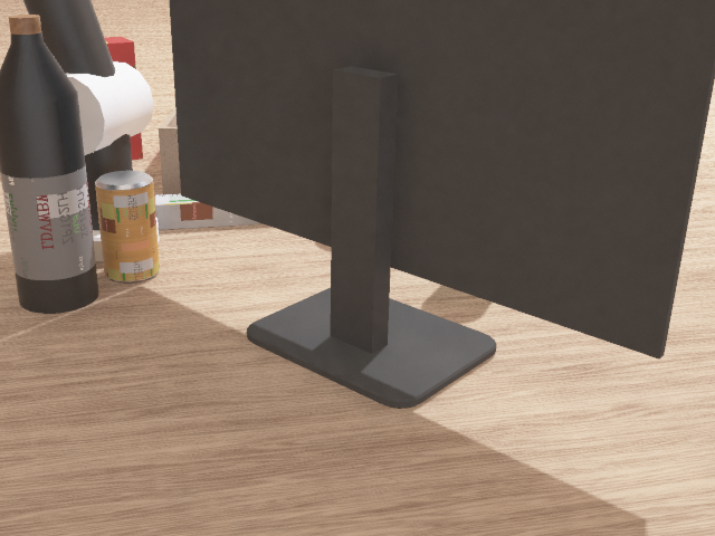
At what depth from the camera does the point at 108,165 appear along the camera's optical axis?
3.428ft

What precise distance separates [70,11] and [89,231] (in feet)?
0.868

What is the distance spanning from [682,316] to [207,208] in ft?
2.037

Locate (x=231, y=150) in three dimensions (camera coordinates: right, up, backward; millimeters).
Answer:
(-138, 129, -937)

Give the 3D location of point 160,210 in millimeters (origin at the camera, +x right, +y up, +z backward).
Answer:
(-270, 79, -1166)

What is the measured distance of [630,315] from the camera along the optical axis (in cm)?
68.2

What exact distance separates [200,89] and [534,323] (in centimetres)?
44.6

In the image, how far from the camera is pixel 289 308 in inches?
36.84

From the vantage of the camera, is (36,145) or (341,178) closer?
(341,178)

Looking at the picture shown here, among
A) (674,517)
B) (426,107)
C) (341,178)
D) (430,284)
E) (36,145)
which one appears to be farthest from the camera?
(430,284)

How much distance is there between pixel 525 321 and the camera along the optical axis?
944 millimetres

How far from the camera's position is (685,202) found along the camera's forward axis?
628 mm

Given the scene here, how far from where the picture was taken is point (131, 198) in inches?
38.14

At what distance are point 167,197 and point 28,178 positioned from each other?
330 millimetres

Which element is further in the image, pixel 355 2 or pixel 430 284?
pixel 430 284

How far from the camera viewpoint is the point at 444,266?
79.0 cm

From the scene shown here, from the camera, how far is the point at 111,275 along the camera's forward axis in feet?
3.308

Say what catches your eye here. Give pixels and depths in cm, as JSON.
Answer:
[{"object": "bottle", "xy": [43, 175], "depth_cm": 87.4}, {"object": "monitor", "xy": [451, 164], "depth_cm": 75.1}, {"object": "can", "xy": [127, 226], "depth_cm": 97.9}]
